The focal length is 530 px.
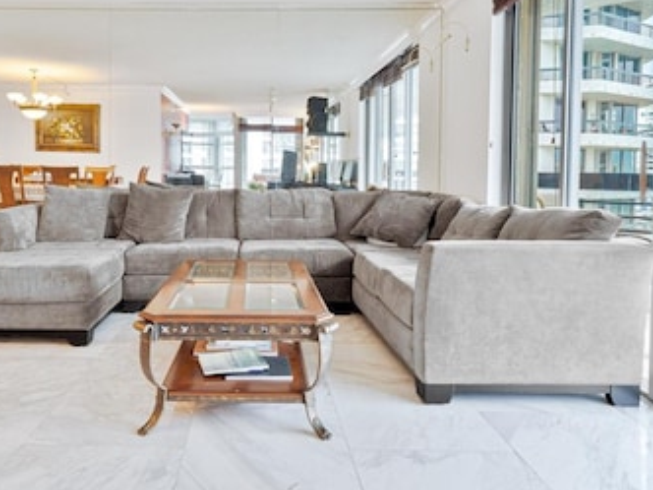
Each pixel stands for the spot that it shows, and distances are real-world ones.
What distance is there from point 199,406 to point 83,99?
376 centimetres

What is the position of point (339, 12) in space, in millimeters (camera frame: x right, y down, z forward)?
(93, -2006, 4415)

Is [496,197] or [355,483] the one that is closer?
[355,483]

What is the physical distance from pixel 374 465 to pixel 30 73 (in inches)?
191

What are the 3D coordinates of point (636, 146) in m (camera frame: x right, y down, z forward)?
(1.43, -0.49, 2.74)

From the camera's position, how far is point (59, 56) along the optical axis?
4.56 meters

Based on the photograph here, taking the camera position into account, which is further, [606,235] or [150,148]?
[150,148]

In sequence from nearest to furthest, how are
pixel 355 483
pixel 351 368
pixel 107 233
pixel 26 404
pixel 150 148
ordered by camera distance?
pixel 355 483 → pixel 26 404 → pixel 351 368 → pixel 107 233 → pixel 150 148

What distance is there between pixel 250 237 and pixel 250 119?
68.6 inches

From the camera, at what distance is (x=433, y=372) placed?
2.39 metres

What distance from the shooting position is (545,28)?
3482 millimetres

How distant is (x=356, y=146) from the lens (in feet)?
19.3

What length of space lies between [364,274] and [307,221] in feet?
3.24

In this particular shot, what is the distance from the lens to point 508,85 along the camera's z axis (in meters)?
3.95

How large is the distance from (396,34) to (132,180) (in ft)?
9.30

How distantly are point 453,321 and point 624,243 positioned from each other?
76 centimetres

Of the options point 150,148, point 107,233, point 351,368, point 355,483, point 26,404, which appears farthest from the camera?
point 150,148

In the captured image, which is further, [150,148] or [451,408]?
[150,148]

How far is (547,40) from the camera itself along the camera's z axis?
3460 mm

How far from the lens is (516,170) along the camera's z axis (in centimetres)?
395

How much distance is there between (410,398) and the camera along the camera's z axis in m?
2.46

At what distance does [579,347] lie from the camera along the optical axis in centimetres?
246

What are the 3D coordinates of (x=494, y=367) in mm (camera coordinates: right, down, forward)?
(673, 491, 2437)
